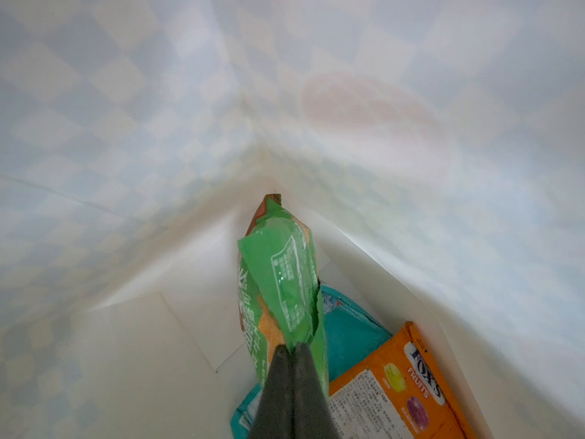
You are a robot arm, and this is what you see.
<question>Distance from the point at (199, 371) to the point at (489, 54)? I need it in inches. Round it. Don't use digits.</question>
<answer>Eleven inches</answer>
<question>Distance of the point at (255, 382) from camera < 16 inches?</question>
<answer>Yes</answer>
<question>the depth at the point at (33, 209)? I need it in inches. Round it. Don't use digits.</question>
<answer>Three inches</answer>
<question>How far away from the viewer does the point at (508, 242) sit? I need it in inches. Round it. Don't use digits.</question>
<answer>Three inches</answer>
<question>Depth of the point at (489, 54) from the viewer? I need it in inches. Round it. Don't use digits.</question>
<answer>Two inches</answer>
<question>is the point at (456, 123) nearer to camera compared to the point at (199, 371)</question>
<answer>Yes</answer>
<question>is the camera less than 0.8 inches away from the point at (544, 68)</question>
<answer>No</answer>
